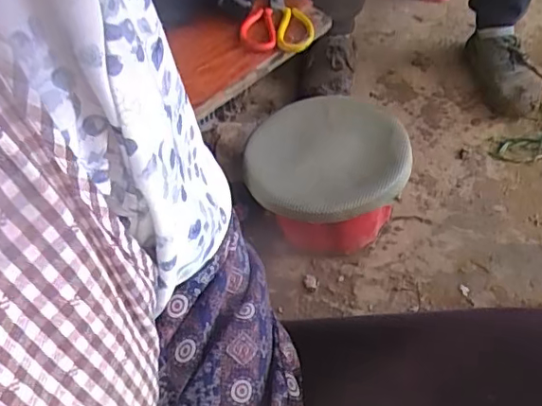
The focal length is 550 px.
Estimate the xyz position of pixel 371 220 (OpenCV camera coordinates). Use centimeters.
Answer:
(14.9, 2.7, 79.5)

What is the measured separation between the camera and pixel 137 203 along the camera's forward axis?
9.24 inches

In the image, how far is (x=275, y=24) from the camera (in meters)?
0.821

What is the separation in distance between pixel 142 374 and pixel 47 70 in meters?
0.131

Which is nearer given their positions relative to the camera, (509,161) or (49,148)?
(49,148)

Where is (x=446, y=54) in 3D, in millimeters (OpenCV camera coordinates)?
(361, -304, 1107)

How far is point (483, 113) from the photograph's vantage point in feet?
3.309

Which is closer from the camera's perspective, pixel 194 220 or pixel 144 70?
pixel 144 70

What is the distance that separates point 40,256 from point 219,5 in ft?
2.188

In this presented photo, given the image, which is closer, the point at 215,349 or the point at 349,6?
the point at 215,349

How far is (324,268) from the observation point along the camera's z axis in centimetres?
82.4

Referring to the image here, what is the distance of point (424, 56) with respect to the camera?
1.129m

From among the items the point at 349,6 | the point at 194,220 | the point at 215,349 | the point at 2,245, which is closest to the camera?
the point at 2,245

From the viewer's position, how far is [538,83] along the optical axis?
38.03 inches

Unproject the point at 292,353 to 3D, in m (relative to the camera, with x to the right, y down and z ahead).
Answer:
(0.013, 0.090, 0.323)

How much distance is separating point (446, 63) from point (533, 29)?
0.243 meters

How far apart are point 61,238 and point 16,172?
27 mm

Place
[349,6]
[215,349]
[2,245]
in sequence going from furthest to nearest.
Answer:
[349,6] > [215,349] > [2,245]

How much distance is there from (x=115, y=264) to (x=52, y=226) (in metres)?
0.035

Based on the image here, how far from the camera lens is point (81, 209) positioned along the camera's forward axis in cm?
20.1

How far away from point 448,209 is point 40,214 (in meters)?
0.783

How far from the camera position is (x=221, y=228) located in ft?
1.039

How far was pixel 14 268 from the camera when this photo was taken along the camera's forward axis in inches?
7.30
